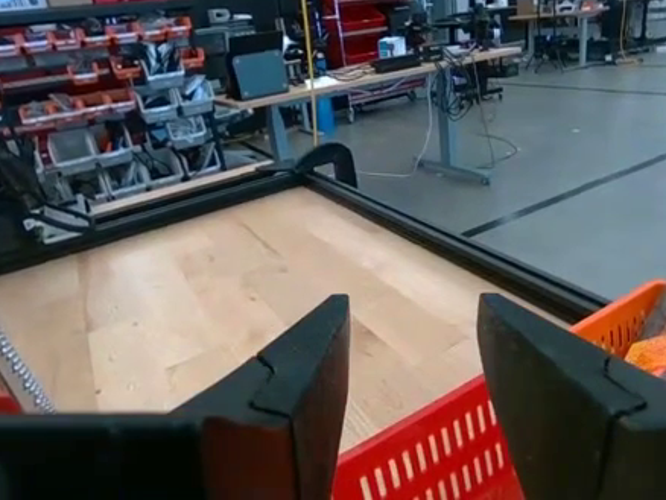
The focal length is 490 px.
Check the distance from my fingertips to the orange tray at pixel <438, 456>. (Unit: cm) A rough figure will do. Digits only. 14
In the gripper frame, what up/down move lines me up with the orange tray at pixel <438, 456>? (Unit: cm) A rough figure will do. down 12
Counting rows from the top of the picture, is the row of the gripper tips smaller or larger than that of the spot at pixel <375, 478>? smaller
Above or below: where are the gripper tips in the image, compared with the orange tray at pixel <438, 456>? above
